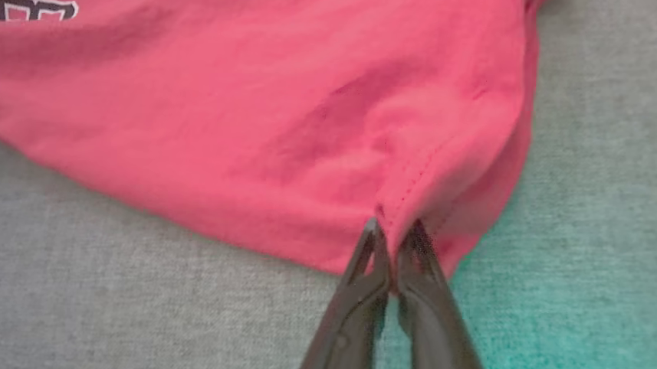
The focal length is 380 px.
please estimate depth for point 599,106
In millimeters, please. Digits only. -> 105
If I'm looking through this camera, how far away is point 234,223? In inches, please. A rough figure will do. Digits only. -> 5
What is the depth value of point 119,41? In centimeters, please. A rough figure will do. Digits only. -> 18
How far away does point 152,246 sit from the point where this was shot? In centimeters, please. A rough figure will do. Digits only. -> 13
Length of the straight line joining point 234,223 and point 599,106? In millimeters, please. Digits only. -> 119
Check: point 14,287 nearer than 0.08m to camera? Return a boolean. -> False
